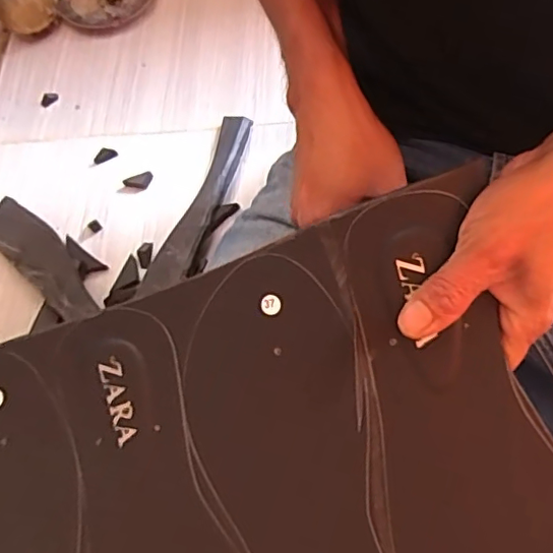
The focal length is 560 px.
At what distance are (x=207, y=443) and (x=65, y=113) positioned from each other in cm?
49.6

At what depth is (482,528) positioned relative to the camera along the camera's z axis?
26.6cm

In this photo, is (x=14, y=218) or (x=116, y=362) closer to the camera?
(x=116, y=362)

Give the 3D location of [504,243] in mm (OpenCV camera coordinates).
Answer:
(102, -15, 235)

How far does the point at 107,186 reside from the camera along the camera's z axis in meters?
0.627

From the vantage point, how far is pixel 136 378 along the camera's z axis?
0.333m

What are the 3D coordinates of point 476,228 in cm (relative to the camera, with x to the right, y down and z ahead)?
(9.1, -2.2, 24.4)

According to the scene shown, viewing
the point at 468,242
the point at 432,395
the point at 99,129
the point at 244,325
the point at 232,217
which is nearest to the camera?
the point at 468,242

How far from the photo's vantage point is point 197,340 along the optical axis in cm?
31.8

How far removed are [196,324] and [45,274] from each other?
0.942ft

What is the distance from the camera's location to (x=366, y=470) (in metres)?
0.286

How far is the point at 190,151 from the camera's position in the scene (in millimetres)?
624

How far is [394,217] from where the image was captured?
0.889ft

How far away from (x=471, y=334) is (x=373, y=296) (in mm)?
52

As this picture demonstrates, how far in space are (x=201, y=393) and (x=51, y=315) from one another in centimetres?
30.3

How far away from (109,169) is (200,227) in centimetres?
13.9

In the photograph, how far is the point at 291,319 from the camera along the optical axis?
0.300 metres

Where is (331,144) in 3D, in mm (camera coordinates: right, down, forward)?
(34, -78, 328)

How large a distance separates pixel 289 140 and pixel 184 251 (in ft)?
0.553

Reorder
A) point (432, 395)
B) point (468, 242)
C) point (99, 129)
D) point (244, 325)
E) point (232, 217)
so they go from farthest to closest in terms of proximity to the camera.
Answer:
1. point (99, 129)
2. point (232, 217)
3. point (244, 325)
4. point (432, 395)
5. point (468, 242)

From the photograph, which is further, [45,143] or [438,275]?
[45,143]

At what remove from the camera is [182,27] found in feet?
2.324

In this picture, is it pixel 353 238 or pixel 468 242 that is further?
pixel 353 238
